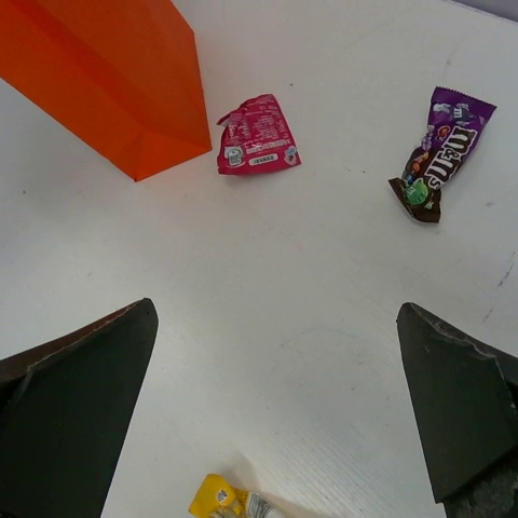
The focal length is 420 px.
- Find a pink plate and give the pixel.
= no pink plate visible
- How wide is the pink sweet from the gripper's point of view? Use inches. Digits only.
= 3.2
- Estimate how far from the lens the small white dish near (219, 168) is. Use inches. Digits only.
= not in this picture
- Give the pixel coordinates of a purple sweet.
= (442, 151)
